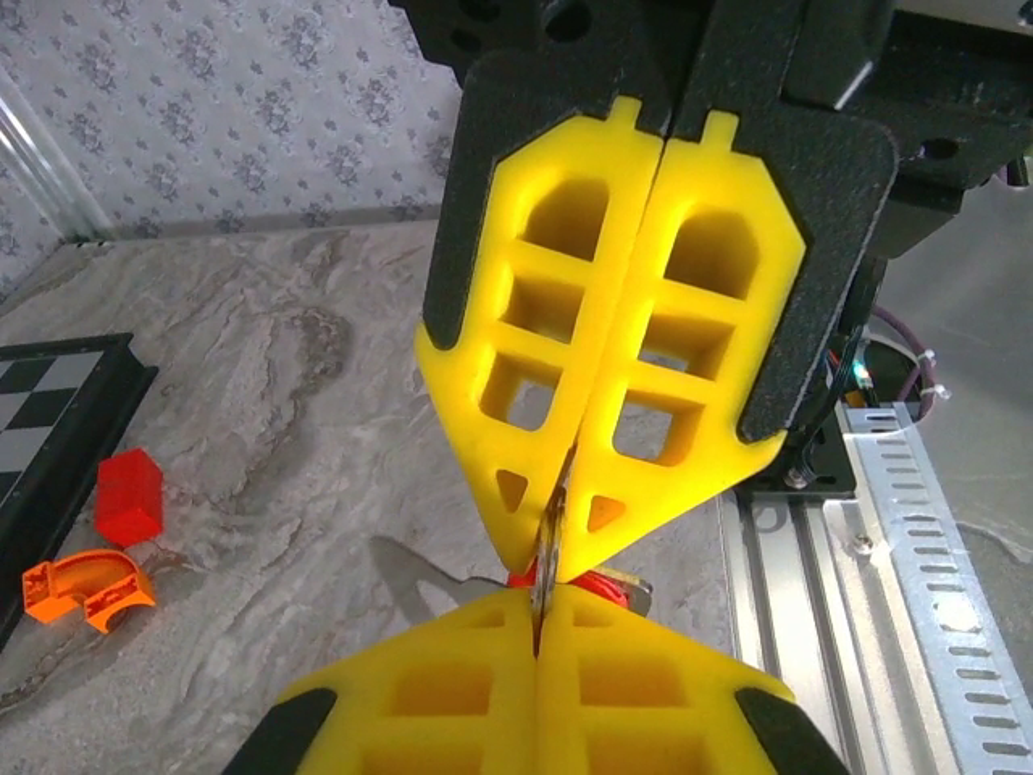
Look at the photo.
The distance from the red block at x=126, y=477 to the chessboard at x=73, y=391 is 10.8cm.
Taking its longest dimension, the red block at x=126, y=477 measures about 6.6cm.
